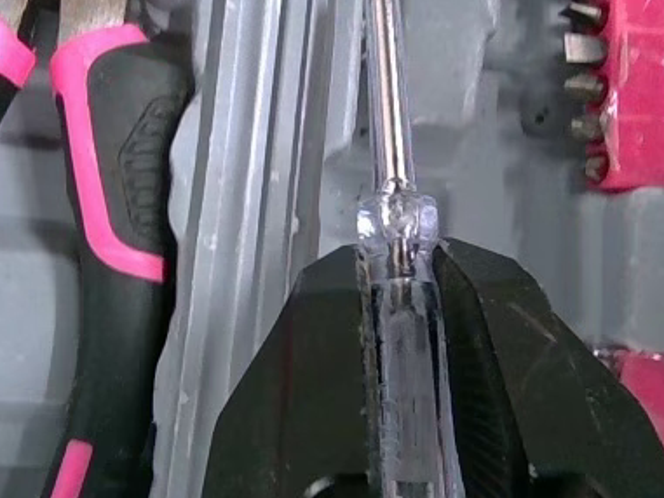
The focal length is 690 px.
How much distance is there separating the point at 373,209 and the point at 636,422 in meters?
0.048

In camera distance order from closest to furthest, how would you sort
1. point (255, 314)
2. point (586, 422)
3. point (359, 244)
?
point (586, 422), point (359, 244), point (255, 314)

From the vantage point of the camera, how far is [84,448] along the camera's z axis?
0.110m

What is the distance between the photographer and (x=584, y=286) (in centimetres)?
12.9

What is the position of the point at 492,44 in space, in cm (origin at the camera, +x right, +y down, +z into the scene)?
(3.2, -4.1, 13.4)

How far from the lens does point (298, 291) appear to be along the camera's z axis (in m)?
0.082

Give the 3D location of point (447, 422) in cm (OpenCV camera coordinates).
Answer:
(1.5, 2.2, 8.9)

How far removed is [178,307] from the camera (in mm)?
115

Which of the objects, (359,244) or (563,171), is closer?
(359,244)

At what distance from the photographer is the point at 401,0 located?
0.125m

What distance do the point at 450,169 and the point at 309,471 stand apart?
0.275 ft

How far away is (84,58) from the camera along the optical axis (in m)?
0.114

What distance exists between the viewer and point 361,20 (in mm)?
125

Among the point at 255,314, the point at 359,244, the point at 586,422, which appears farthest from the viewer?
the point at 255,314

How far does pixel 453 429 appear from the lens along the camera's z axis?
0.271ft

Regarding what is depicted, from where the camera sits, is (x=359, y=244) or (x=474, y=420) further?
(x=359, y=244)

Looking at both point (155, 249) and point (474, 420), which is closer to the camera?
point (474, 420)

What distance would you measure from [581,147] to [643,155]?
1.2 cm

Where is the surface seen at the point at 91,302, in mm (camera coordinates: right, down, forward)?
(-39, 9, 113)

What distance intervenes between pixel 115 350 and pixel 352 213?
0.047 metres

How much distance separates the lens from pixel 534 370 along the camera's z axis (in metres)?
0.067

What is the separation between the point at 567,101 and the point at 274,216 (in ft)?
0.205

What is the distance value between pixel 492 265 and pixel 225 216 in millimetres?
51
